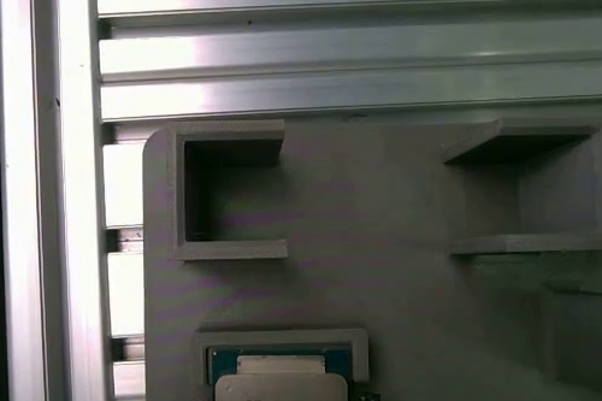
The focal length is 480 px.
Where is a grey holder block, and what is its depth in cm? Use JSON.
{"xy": [537, 176], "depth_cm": 15.9}
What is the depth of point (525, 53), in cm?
18.1
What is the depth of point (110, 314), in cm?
17.5
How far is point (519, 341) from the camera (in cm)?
16.9
